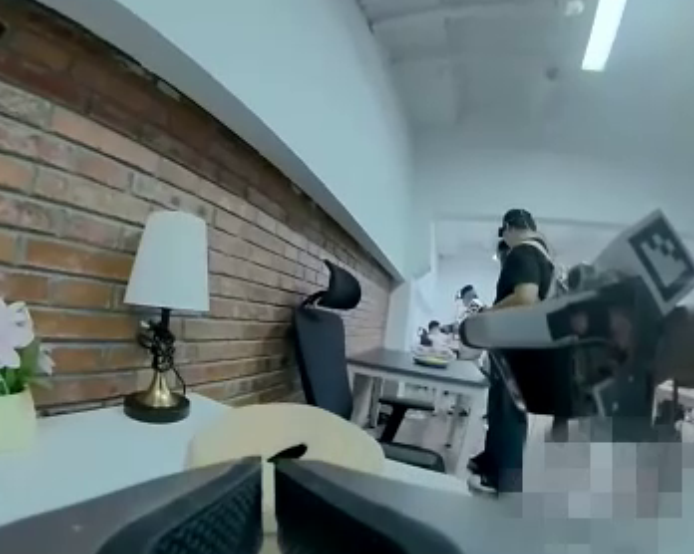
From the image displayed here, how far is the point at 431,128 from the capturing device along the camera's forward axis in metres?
3.222

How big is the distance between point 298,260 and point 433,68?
237.3 centimetres

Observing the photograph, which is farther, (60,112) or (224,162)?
(224,162)

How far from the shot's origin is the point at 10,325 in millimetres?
213

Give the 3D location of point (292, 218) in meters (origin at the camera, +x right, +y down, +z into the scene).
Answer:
(-0.201, -0.226, 1.127)

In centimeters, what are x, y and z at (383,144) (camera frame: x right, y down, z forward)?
(26.3, -86.6, 197.3)

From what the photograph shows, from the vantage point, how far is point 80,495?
18.9cm

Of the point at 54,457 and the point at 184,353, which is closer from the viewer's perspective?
the point at 54,457

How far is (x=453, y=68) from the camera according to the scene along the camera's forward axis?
2.428 metres

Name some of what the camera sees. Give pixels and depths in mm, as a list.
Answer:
- table lamp (168, 279): 443 mm

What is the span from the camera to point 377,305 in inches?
103.44

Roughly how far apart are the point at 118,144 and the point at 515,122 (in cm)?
362.1

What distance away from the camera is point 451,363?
225.9 cm

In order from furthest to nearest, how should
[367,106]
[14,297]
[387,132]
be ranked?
[387,132]
[367,106]
[14,297]

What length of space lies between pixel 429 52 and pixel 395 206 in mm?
1345

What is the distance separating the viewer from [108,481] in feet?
0.759

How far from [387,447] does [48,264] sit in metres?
0.941

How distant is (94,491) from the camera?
0.205m
